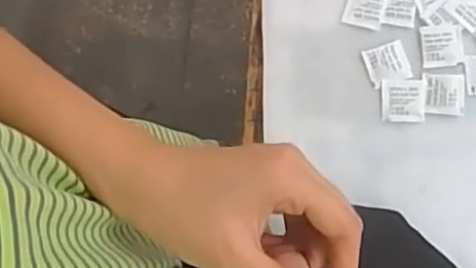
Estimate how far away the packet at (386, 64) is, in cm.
59.5
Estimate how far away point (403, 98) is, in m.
0.579
